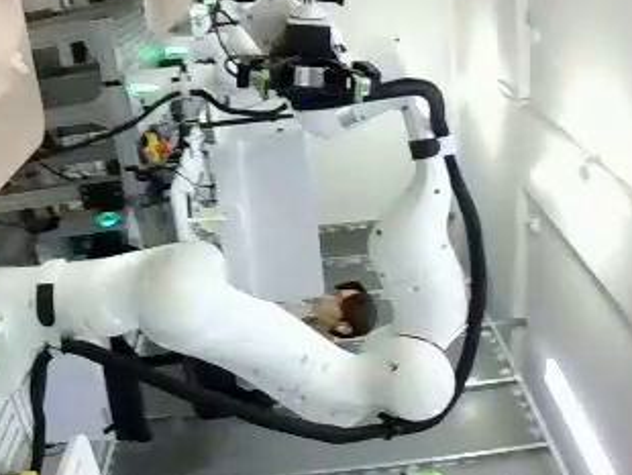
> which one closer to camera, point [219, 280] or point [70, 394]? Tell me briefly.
Point [219, 280] is nearer.
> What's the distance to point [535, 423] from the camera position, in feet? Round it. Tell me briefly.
Around 13 feet.
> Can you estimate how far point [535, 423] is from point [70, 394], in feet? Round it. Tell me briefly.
Around 9 feet, point to point.
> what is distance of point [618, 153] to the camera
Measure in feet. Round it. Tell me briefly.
The camera is 10 feet from point [618, 153].
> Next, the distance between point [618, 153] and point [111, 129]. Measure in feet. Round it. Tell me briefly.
That's roughly 7 feet.
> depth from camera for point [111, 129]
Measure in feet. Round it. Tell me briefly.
Maybe 8 feet.
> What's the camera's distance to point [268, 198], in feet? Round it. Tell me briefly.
The depth is 9 feet.
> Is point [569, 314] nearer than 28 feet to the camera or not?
yes
